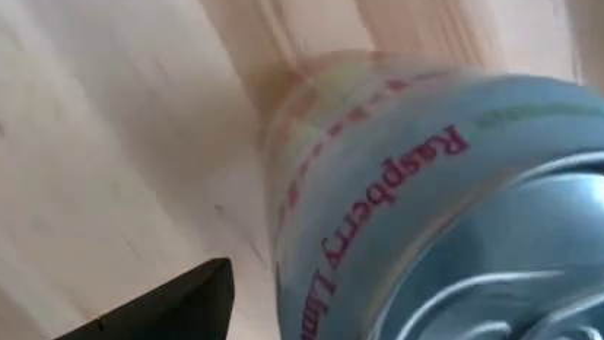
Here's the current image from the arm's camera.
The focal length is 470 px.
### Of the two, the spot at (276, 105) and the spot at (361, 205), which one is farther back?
spot at (276, 105)

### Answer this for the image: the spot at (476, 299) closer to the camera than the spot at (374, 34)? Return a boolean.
true

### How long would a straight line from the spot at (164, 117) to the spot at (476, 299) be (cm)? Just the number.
12.4

